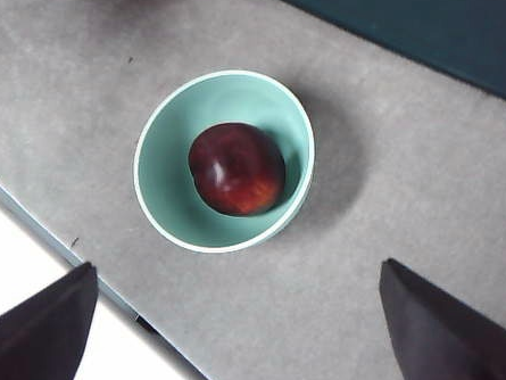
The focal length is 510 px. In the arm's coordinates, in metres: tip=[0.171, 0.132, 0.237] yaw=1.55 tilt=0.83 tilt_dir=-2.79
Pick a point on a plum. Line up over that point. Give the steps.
Plum: at (235, 162)
Spot straight below the gripper: (369, 333)
Error right in the picture ~ -0.061 m
Error up in the picture ~ 0.094 m
Picture right, in the arm's axes = (cos(yaw), sin(yaw)) = (cos(1.55), sin(1.55)) = (0.021, 1.000)
Picture up, in the arm's axes = (-sin(yaw), cos(yaw)) = (-1.000, 0.021)
Move = error right * picture right + error up * picture up = -0.061 * (0.021, 1.000) + 0.094 * (-1.000, 0.021) = (-0.095, -0.059) m
Target = tip + move = (0.171, 0.132) + (-0.095, -0.059) = (0.076, 0.073) m
Distance to move = sqrt((-0.095)**2 + (-0.059)**2) = 0.112 m
Already lined up (within 0.02 m)? 0.112 >= 0.02, so no
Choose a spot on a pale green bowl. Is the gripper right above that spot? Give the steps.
Pale green bowl: at (227, 96)
Spot straight below the gripper: (369, 333)
Error right in the picture ~ -0.077 m
Error up in the picture ~ 0.154 m
Picture right, in the arm's axes = (cos(yaw), sin(yaw)) = (cos(1.55), sin(1.55)) = (0.021, 1.000)
Picture up, in the arm's axes = (-sin(yaw), cos(yaw)) = (-1.000, 0.021)
Move = error right * picture right + error up * picture up = -0.077 * (0.021, 1.000) + 0.154 * (-1.000, 0.021) = (-0.156, -0.074) m
Target = tip + move = (0.171, 0.132) + (-0.156, -0.074) = (0.015, 0.058) m
Distance to move = sqrt((-0.156)**2 + (-0.074)**2) = 0.173 m
Lined up (within 0.02 m)? 0.173 >= 0.02, so no
